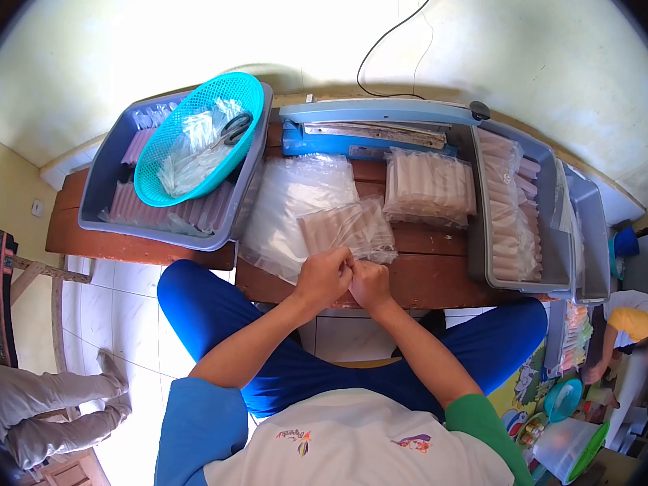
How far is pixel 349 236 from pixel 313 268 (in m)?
0.13

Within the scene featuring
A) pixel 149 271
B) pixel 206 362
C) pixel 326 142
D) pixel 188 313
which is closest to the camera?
pixel 206 362

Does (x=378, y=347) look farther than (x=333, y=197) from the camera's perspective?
Yes

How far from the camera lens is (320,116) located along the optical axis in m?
0.45

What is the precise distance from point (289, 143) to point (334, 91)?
18.4 cm

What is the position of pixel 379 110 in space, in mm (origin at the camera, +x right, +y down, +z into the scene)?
(103, -246, 406)

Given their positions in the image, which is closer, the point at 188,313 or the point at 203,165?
the point at 188,313

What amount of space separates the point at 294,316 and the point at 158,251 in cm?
39.5

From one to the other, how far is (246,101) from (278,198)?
0.23 meters

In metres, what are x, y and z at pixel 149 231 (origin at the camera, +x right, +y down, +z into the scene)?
(-0.322, -0.024, 0.379)

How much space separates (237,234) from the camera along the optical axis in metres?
0.51

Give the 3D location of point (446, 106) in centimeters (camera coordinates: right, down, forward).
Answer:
(24.1, -27.1, 39.1)

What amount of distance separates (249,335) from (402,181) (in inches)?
15.05

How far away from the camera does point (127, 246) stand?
51.4cm

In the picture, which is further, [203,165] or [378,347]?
[378,347]

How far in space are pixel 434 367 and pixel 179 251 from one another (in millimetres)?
577

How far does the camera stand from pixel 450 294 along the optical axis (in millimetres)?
484

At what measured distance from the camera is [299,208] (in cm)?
52.3

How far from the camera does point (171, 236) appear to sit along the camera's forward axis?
371 millimetres

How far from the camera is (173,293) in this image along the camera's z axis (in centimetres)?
38.5

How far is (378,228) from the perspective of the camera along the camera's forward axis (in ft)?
1.62

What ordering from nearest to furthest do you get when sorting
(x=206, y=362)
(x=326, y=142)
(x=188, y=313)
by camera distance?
(x=206, y=362) → (x=188, y=313) → (x=326, y=142)

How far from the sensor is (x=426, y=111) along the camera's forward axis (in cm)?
39.4
